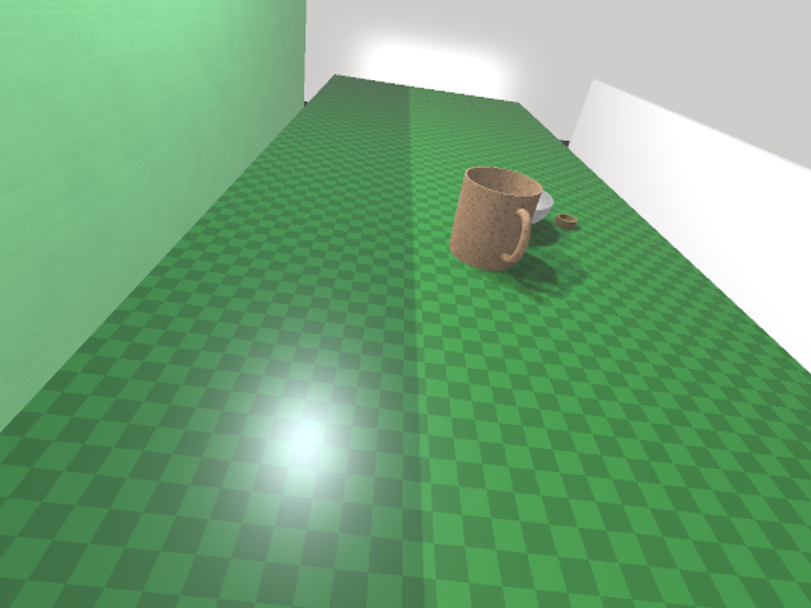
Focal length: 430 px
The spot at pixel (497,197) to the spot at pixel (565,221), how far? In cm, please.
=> 23.4
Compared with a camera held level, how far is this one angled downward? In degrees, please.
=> 36
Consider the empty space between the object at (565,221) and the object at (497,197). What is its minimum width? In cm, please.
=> 13.5
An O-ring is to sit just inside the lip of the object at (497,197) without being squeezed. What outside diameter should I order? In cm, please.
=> 8.7
